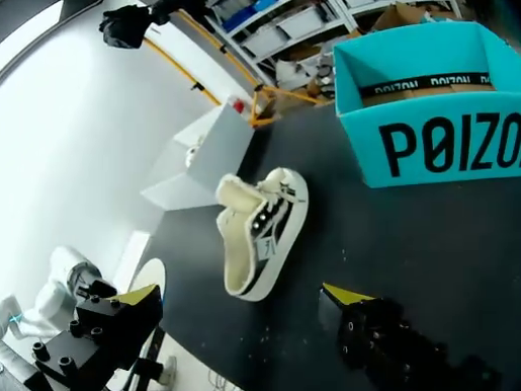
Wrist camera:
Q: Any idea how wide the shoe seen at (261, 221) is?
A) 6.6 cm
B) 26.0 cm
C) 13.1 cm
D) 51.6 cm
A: C
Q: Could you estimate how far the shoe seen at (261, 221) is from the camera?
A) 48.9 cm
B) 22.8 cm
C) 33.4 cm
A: C
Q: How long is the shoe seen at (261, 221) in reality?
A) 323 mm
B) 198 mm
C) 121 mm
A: B
